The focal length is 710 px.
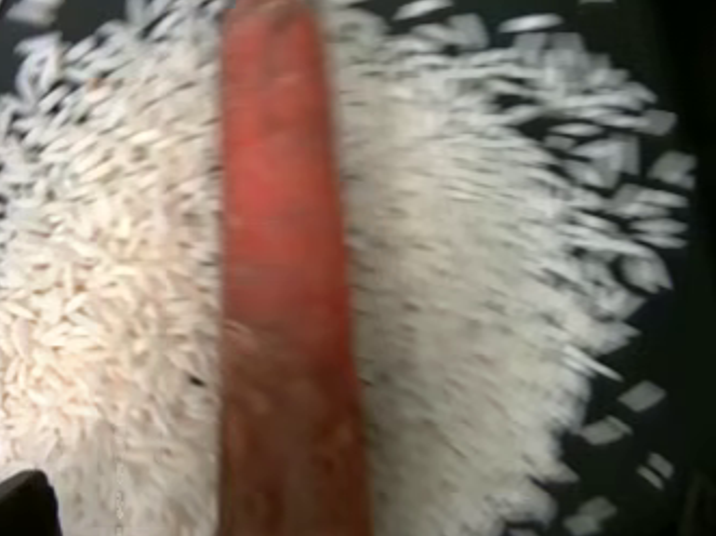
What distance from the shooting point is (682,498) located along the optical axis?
6.03 inches

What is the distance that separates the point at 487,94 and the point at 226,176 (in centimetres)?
4.9

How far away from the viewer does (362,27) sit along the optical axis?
119mm

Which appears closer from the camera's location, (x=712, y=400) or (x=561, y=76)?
(x=561, y=76)

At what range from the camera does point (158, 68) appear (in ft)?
0.38

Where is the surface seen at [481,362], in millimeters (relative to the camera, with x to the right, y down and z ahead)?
(24, 18, 138)

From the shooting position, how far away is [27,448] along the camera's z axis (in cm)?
13.6

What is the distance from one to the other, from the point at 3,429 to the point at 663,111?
137 mm

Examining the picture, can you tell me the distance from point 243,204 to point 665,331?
0.09 meters

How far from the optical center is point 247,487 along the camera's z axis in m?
0.11

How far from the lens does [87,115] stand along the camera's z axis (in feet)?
0.39

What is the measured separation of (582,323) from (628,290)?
0.01m

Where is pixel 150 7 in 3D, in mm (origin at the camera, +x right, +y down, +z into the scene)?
(-34, -43, 116)

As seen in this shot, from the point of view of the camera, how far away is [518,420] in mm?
143

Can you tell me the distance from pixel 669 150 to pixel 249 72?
8.0 centimetres

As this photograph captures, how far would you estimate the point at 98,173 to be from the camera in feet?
0.40

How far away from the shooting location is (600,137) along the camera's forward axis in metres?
0.13

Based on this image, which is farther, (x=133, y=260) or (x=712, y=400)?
(x=712, y=400)

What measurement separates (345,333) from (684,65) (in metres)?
0.08

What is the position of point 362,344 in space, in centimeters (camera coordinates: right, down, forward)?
(0.1, 1.5, 13.5)

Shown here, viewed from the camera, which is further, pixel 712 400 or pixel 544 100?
pixel 712 400
